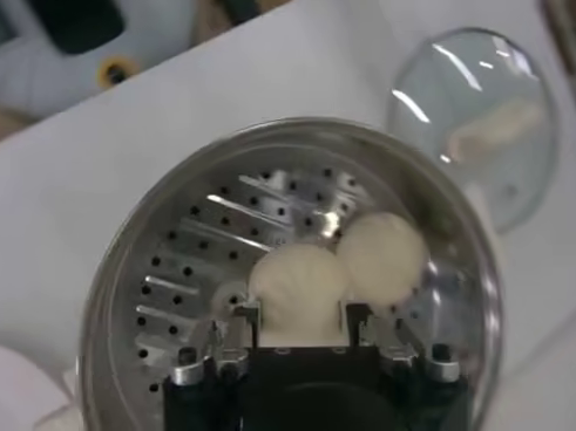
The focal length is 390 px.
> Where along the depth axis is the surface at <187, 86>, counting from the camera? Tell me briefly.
Relative to the camera, the surface at <187, 86> sits at a depth of 43.9 cm.
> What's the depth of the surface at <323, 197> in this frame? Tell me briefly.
In this image, the depth of the surface at <323, 197> is roughly 32.3 cm.
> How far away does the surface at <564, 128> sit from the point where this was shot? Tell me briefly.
The surface at <564, 128> appears at a camera distance of 57.4 cm.
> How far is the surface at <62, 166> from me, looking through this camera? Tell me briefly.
The surface at <62, 166> lies at roughly 40.1 cm from the camera.
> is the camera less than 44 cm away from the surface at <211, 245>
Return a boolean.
true
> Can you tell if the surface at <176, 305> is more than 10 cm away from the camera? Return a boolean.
true
